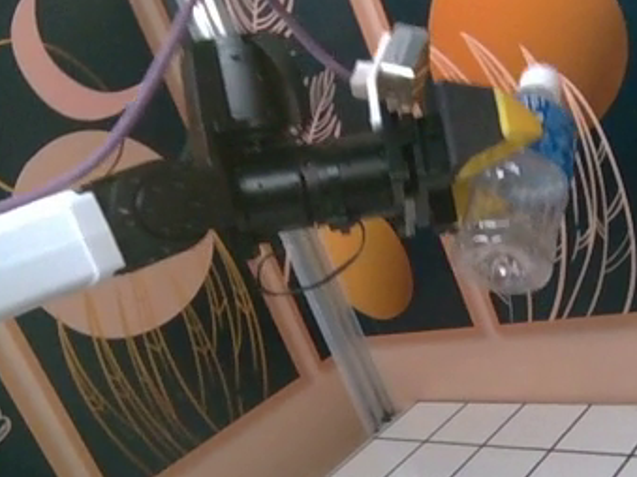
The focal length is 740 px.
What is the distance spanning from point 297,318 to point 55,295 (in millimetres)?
671

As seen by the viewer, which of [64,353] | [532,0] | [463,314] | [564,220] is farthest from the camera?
[463,314]

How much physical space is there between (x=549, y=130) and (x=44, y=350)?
2.084 feet

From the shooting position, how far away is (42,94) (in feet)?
3.022

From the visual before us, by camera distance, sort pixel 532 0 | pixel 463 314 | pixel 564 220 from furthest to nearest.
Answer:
pixel 463 314 > pixel 564 220 > pixel 532 0

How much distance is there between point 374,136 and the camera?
0.481 metres

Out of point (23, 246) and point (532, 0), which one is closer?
point (23, 246)

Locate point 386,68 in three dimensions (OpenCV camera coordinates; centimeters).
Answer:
(4.6, -11.0, 49.9)

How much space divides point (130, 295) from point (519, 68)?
1.753 ft

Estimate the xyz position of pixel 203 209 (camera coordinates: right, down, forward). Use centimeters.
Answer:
(-6.6, -1.6, 45.4)

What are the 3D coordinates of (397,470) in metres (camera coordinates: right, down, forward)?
(0.098, 0.290, 0.900)

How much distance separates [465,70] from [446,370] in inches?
16.55

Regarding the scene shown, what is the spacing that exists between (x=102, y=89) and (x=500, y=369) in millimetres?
610

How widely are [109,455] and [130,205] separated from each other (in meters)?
0.545

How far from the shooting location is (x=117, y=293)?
938 mm

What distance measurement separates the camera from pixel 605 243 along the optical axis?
0.769 m

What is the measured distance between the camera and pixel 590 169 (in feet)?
2.467

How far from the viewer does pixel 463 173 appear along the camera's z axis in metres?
0.441

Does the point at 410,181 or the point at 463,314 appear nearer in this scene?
the point at 410,181

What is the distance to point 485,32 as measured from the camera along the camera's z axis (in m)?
0.782

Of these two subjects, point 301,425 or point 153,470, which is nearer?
point 153,470

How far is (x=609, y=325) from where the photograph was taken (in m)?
0.800

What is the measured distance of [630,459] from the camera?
0.704m
